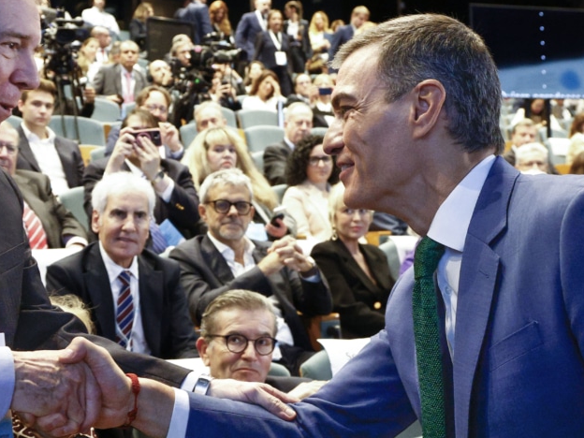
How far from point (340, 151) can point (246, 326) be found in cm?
133

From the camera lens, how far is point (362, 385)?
5.68 ft

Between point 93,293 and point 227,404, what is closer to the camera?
point 227,404

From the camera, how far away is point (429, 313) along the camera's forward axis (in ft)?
4.84

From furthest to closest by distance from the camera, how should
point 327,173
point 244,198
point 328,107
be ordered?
point 328,107, point 327,173, point 244,198

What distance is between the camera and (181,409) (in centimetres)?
167

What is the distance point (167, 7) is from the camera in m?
16.4

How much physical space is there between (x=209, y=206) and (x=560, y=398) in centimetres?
319

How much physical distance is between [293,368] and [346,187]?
229cm

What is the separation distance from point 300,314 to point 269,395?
2.55 metres

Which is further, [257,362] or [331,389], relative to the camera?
[257,362]

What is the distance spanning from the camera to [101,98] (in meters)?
8.17

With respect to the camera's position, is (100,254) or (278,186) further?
(278,186)

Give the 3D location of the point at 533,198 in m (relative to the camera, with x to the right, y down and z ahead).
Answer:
(0.37, -0.03, 1.38)

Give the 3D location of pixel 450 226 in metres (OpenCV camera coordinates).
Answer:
(0.26, 0.01, 1.48)

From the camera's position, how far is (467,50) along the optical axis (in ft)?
4.98

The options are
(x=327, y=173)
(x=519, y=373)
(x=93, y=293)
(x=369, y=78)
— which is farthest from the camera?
(x=327, y=173)

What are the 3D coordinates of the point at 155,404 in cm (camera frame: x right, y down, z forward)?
(-27, 37, 169)

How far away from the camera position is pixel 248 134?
24.6 feet

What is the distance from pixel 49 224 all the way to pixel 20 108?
1905 mm

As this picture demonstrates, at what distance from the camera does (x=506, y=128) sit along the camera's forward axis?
11937 mm

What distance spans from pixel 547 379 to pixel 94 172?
4099 mm

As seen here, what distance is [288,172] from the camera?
5.74 metres
